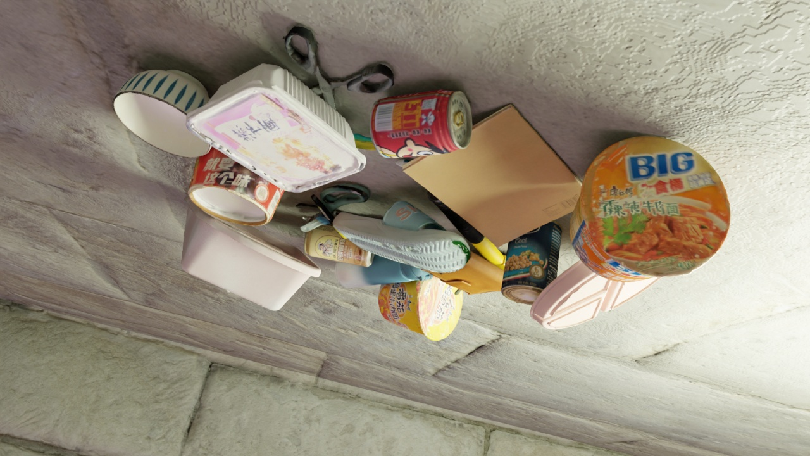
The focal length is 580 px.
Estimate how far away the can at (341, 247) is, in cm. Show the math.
Opposite edges: (304, 241), (371, 255)
Actual size across the view ≈ 11.8 cm
Size in pixels = √((371 − 304)² + (255 − 241)²) = 68 px
Distance from the camera = focal length × actual size / size in pixels = 580 × 11.8 / 68 = 100.6 cm
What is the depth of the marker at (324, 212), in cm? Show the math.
Opposite edges: (312, 194), (333, 221)
Actual size across the view ≈ 5.5 cm
Size in pixels = √((333 − 312)² + (221 − 194)²) = 34 px
Distance from the camera = focal length × actual size / size in pixels = 580 × 5.5 / 34 = 93.8 cm
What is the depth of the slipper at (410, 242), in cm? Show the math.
Opposite edges: (332, 226), (470, 251)
Actual size across the view ≈ 20.3 cm
Size in pixels = √((470 − 332)² + (251 − 226)²) = 140 px
Distance from the camera = focal length × actual size / size in pixels = 580 × 20.3 / 140 = 84.1 cm
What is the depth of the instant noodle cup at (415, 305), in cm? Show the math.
Opposite edges: (378, 303), (463, 303)
Actual size across the view ≈ 15.7 cm
Size in pixels = 463 − 378 = 85 px
Distance from the camera = focal length × actual size / size in pixels = 580 × 15.7 / 85 = 107.1 cm
